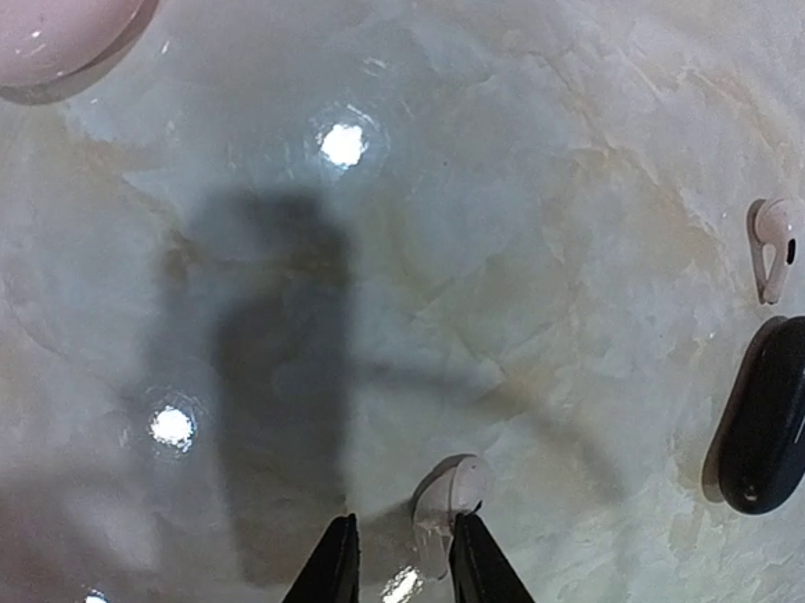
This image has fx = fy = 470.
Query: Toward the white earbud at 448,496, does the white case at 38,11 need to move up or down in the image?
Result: down
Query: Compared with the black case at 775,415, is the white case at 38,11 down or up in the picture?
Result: up
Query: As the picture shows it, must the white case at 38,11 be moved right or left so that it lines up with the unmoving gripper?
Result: right
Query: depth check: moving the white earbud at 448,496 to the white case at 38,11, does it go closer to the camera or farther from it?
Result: closer
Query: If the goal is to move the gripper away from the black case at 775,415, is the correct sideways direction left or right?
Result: left
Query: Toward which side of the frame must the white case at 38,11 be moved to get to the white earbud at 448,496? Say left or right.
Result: right
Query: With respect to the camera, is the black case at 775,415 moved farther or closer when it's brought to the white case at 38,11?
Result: closer
